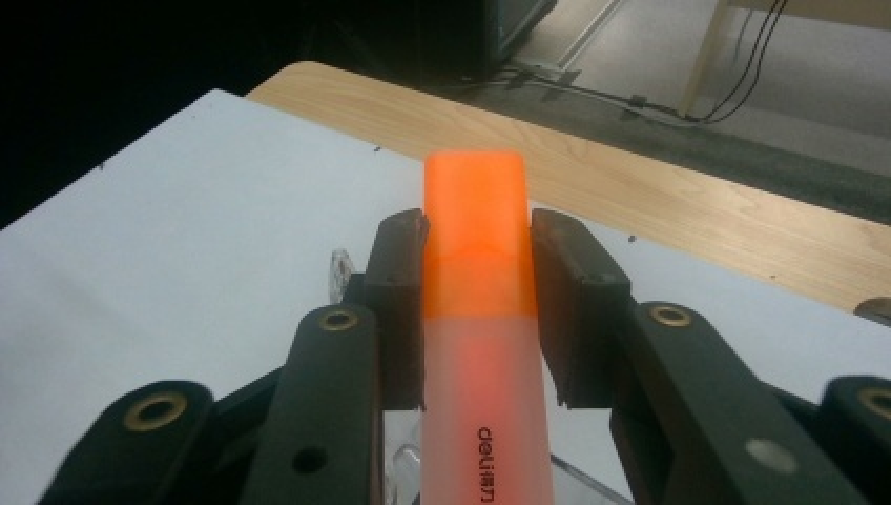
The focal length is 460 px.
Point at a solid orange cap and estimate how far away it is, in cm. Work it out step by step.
Location: (478, 249)
Edge pixels: (430, 234), (529, 232)
Size in the image = √((529 − 430)² + (234 − 232)²) = 99 px
Physical size ≈ 1.9 cm
Distance = focal length × physical size ÷ size in the image = 460 × 1.9 ÷ 99 = 8.8 cm
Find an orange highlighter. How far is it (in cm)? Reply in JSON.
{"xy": [484, 419], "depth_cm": 7.3}
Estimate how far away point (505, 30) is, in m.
1.557
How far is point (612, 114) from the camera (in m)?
1.441
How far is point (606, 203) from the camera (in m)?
0.332
